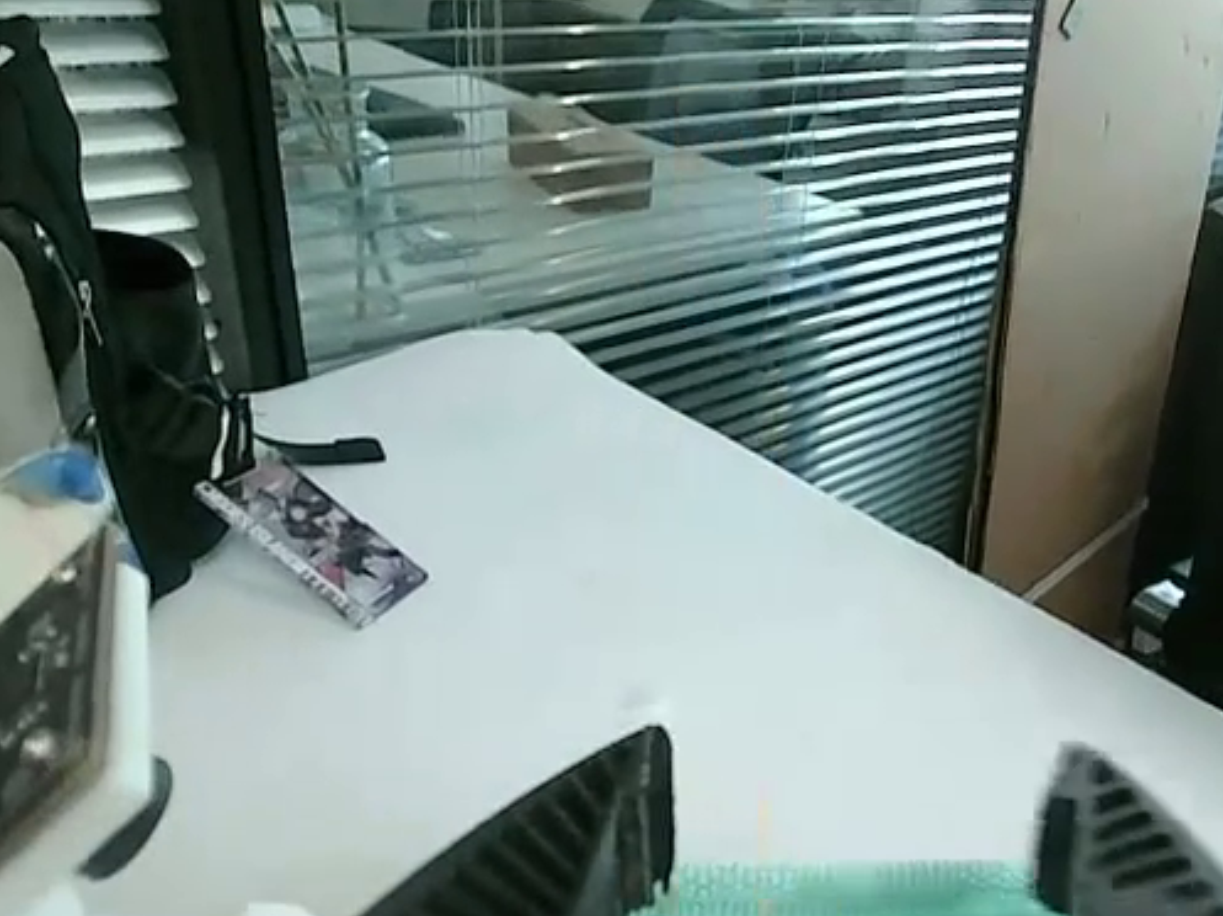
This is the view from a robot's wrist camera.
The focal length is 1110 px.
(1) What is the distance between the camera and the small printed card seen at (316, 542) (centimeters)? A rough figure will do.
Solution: Somewhere near 52 centimeters.
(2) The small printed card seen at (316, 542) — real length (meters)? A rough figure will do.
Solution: 0.10 meters.
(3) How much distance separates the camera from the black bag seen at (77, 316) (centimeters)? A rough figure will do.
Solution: Its depth is about 42 centimeters.
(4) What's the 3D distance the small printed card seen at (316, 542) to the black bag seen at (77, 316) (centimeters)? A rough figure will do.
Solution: They're about 14 centimeters apart.
